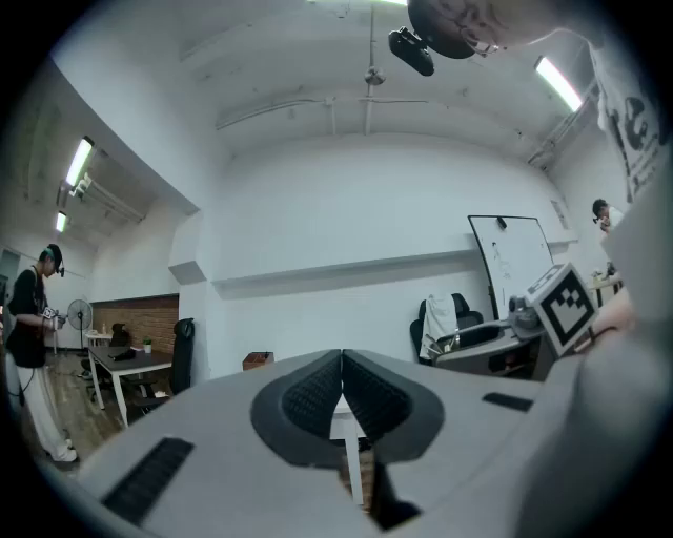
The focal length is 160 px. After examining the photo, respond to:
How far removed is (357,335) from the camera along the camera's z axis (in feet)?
3.763

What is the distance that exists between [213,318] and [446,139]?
329.8cm

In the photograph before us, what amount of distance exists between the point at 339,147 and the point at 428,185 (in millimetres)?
1010

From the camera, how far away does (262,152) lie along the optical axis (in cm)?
155.4

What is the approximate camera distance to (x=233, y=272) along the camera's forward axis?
1170 millimetres

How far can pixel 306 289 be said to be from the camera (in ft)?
4.175

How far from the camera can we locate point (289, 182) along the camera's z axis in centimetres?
137.6

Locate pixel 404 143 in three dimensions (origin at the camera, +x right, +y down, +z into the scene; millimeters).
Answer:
(762, -1434, 1459)

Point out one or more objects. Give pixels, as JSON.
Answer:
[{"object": "person", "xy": [32, 357]}]

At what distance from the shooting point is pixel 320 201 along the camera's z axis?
128.7 centimetres

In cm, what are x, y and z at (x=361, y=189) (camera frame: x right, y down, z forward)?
(20.6, -69.0, 129.6)

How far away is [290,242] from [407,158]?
57.78 inches

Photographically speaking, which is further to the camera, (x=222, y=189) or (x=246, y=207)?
(x=222, y=189)

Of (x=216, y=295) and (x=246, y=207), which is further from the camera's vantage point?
(x=246, y=207)

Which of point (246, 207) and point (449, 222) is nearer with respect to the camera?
point (449, 222)

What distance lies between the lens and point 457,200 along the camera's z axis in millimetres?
1226

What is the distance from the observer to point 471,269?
1.222 metres

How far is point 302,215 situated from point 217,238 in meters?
0.856
